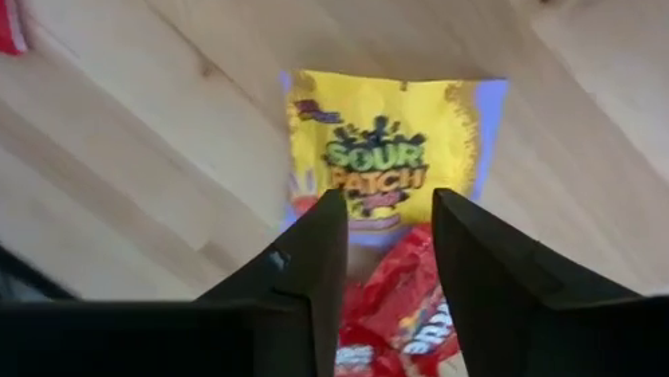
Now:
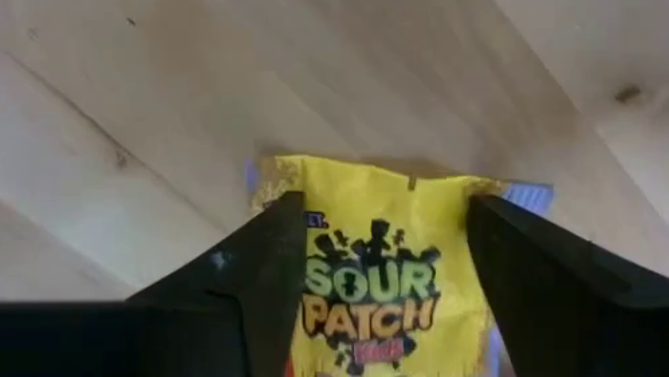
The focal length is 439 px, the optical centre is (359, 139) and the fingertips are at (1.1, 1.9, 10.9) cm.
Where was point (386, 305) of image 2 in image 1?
[387, 171]
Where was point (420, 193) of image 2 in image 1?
[411, 93]
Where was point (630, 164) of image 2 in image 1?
[560, 53]
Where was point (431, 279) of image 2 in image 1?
[419, 155]
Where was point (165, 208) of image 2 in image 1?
[235, 106]
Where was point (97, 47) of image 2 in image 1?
out of view
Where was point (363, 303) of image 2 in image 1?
[371, 171]
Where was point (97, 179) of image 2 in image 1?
[190, 86]
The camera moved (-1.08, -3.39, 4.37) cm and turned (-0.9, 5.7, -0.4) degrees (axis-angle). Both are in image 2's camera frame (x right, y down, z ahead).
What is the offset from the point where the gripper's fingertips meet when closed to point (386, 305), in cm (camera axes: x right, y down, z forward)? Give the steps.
In image 1: (387, 171)
Lens distortion: small
With the camera's turn undone = (387, 171) rotated by (0.9, -5.7, 0.4) degrees = (343, 164)
Shift in y = 164 − 305 = -141 px
Pixels from centre = 164 − 139 = 25 px
Depth = (focal length × move down − pixels from centre × move ahead) / shift = (439 × (-3.39) − 25 × 4.37) / (-141) = (-1488.21 − 109.25) / (-141) = -1597.46 / (-141) = 11.3 cm
Right of the camera = (x − centre x) × depth / focal length = (386 − 359) × 11.3 / 439 = 0.7 cm
Down from the camera = (y − centre y) × depth / focal length = (305 − 139) × 11.3 / 439 = 4.3 cm
Offset = (right, down, depth) − fingertips = (0.7, 4.3, 11.3) − (1.1, 1.9, 10.9) = (-0.4, 2.4, 0.4) cm
Between the fingers? no
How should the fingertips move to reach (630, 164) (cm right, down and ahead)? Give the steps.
In image 1: (560, 53)
Lens distortion: small
With the camera's turn undone = (560, 53) rotated by (0.9, -5.7, 0.4) degrees = (510, 51)
Shift in x = 510 − 630 = -120 px
Pixels from centre = 510 − 359 = 151 px
Depth = (focal length × move right − pixels from centre × move ahead) / shift = (439 × (-1.08) − 151 × 4.37) / (-120) = (-474.12 − 659.87) / (-120) = -1133.99 / (-120) = 9.4 cm
Right of the camera = (x − centre x) × depth / focal length = (630 − 359) × 9.4 / 439 = 5.8 cm
Down from the camera = (y − centre y) × depth / focal length = (164 − 139) × 9.4 / 439 = 0.5 cm
Offset = (right, down, depth) − fingertips = (5.8, 0.5, 9.4) − (1.1, 1.9, 10.9) = (4.7, -1.4, -1.5) cm
Between the fingers? maybe
